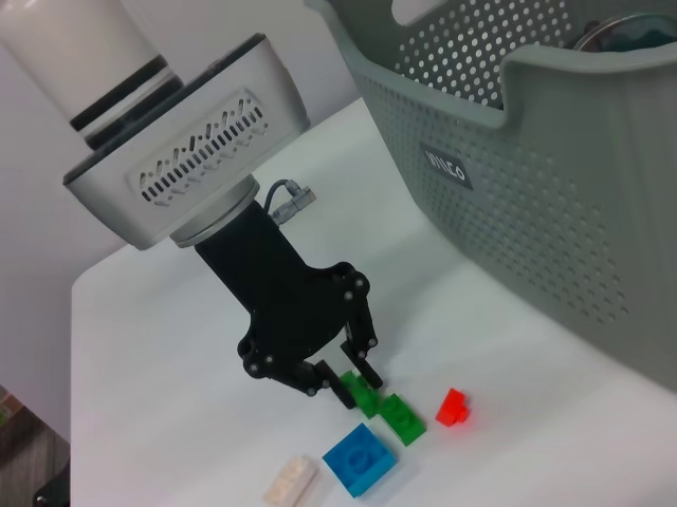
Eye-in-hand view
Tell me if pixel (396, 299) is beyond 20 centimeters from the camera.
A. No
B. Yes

B

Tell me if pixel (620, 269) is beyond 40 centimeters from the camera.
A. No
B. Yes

A

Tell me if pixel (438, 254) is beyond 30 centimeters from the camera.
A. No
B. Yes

B

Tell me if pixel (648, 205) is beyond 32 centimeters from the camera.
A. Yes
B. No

B

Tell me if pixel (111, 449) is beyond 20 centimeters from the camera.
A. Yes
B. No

A

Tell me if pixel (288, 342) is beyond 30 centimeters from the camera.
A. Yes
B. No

A

